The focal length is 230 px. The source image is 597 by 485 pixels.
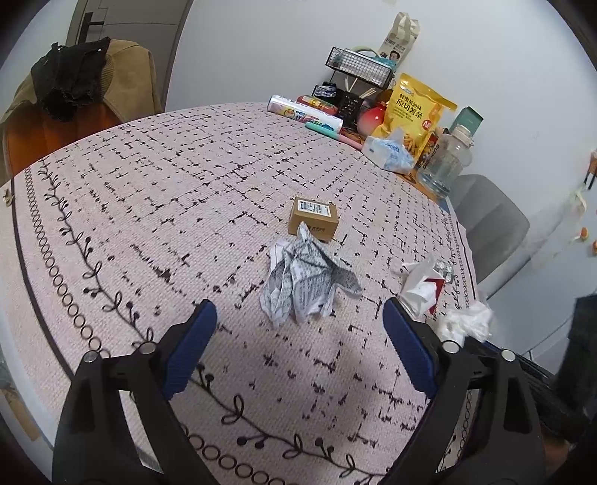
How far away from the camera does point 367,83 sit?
717 mm

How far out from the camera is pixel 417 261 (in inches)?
11.51

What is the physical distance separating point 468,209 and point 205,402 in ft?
3.465

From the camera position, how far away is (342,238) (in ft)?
0.862

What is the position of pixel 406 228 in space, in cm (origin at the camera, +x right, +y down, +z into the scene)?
(17.7, -1.8, 34.8)

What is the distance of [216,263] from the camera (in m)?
0.178

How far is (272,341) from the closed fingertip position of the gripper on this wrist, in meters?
0.045

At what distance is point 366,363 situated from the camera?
0.160 m

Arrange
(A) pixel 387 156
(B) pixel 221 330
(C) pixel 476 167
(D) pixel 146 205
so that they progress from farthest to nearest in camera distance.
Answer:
(C) pixel 476 167, (A) pixel 387 156, (D) pixel 146 205, (B) pixel 221 330

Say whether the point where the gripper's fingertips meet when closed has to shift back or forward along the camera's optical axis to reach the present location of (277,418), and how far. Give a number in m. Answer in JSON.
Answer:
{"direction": "back", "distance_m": 0.020}

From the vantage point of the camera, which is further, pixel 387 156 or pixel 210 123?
pixel 387 156

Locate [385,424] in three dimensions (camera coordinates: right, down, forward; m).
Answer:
(0.067, 0.142, 0.123)

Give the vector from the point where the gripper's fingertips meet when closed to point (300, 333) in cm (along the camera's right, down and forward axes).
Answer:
(0.2, 3.6, 3.1)

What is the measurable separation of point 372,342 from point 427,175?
57.6 cm

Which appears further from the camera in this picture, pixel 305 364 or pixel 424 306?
pixel 424 306

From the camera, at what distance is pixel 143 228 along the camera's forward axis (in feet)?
0.560

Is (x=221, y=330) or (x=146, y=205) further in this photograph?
(x=146, y=205)

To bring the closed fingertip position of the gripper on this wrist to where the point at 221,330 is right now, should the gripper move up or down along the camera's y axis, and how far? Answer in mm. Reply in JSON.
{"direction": "down", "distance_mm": 28}

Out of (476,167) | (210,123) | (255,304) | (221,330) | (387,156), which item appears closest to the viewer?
(221,330)

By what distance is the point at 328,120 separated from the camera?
1.786ft

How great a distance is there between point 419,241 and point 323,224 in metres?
0.205

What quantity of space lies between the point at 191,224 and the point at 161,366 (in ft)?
0.509

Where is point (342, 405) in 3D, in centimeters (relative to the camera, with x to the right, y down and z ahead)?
(3.1, 11.7, 12.8)

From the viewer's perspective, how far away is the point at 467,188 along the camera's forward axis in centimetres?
78.9

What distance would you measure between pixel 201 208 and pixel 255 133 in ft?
0.823

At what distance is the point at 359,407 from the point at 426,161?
2.156 ft

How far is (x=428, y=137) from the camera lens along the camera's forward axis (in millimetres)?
612
